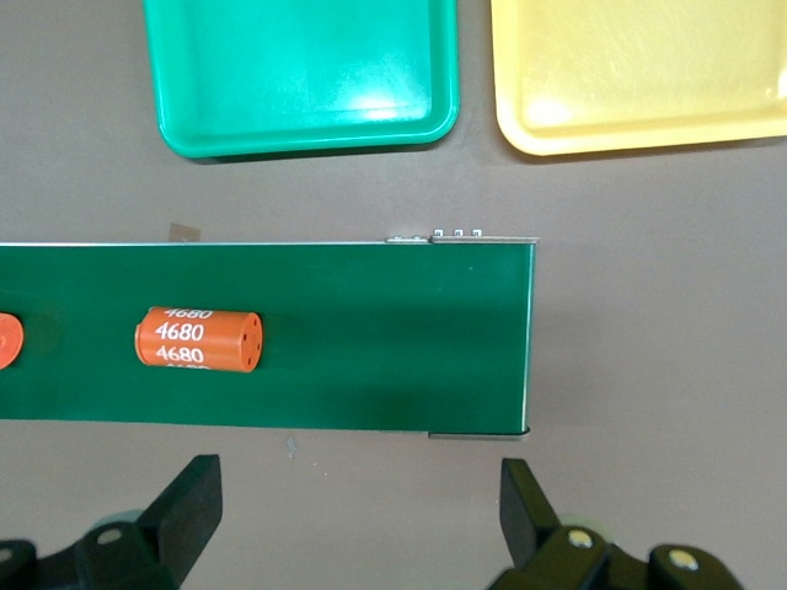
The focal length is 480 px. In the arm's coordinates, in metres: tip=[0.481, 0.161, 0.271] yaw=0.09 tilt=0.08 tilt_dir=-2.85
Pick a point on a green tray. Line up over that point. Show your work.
Green tray: pixel (389, 337)
Where the gripper would land: (401, 338)
Error right in the picture ≈ -0.010 m
Error up in the picture ≈ 0.001 m
Picture right, in the arm's axes = (cos(yaw), sin(yaw)) = (cos(0.09), sin(0.09)) = (0.996, 0.090)
Picture up, in the arm's axes = (-sin(yaw), cos(yaw)) = (-0.090, 0.996)
Move = error right × picture right + error up × picture up = -0.010 × (0.996, 0.090) + 0.001 × (-0.090, 0.996) = (-0.010, 0.000) m
Target = tip + move = (0.481, 0.161) + (-0.010, 0.000) = (0.471, 0.161) m
Distance to move = √((-0.010)² + 0.000²) = 0.010 m
Lined up before the move (within 0.02 m)? 0.010 < 0.02, so yes
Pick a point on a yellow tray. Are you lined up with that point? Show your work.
Yellow tray: pixel (597, 74)
Where the gripper would land: (401, 338)
Error right in the picture ≈ 0.160 m
Error up in the picture ≈ 0.209 m
Picture right, in the arm's axes = (cos(yaw), sin(yaw)) = (cos(0.09), sin(0.09)) = (0.996, 0.090)
Picture up, in the arm's axes = (-sin(yaw), cos(yaw)) = (-0.090, 0.996)
Move = error right × picture right + error up × picture up = 0.160 × (0.996, 0.090) + 0.209 × (-0.090, 0.996) = (0.141, 0.223) m
Target = tip + move = (0.481, 0.161) + (0.141, 0.223) = (0.622, 0.384) m
Distance to move = √(0.141² + 0.223²) = 0.264 m
Lined up (within 0.02 m)? 0.264 ≥ 0.02, so no
